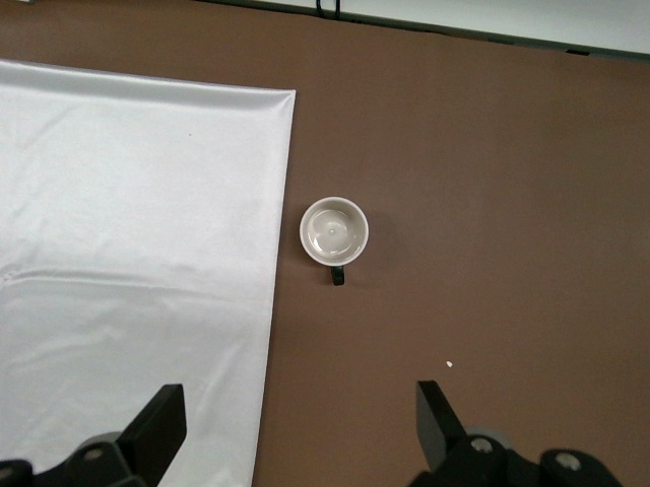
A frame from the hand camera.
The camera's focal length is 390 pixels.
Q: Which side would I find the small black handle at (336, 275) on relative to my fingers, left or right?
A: right
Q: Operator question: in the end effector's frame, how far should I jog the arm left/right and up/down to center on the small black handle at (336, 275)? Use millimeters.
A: right 29; down 39
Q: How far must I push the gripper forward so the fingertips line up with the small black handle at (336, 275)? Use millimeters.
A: 446
